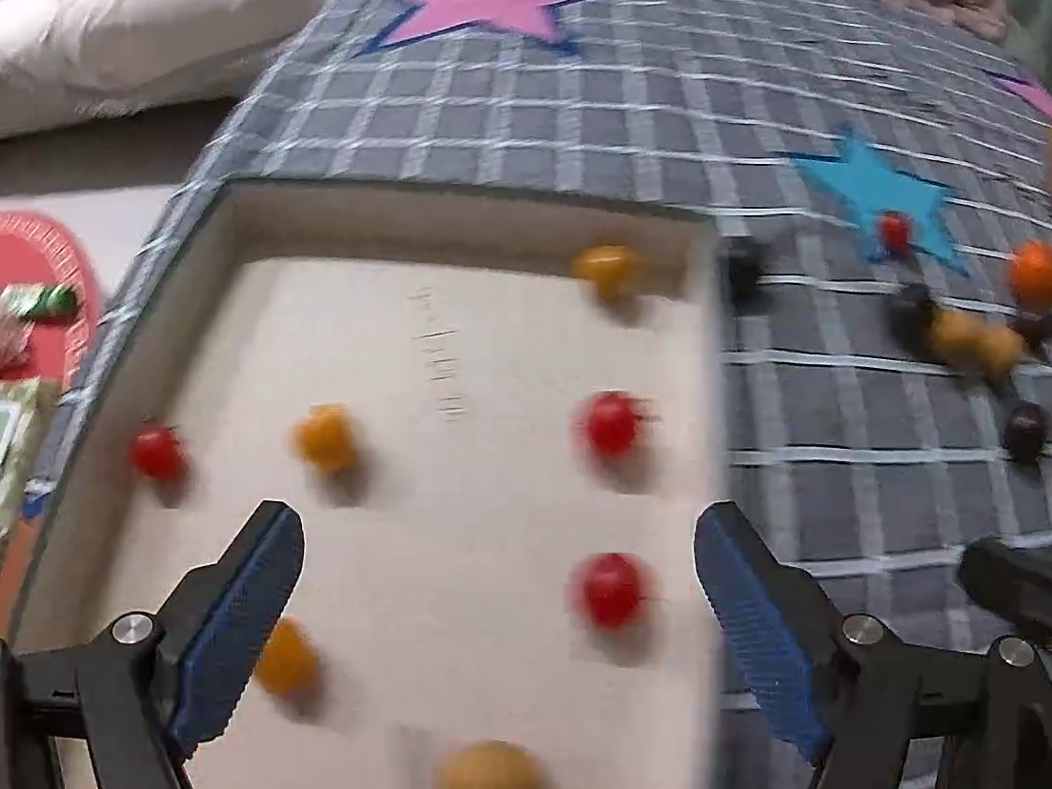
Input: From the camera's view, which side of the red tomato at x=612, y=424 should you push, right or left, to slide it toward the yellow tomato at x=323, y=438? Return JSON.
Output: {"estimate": "right"}
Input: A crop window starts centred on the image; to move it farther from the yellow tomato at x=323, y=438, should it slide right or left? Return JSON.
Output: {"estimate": "right"}
